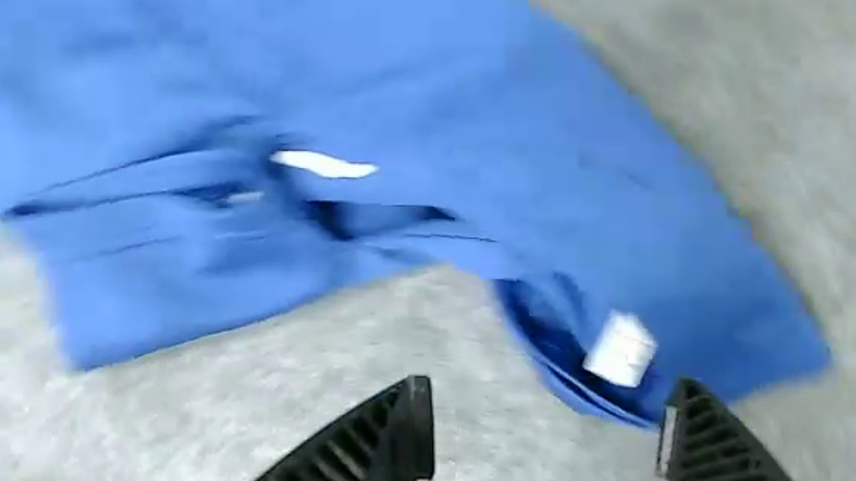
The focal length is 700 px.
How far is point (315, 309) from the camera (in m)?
0.279
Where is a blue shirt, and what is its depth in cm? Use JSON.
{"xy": [451, 124], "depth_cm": 26.4}
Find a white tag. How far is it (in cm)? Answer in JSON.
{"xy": [619, 346], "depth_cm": 26.4}
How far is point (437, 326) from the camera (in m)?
0.277
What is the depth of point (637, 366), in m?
0.264
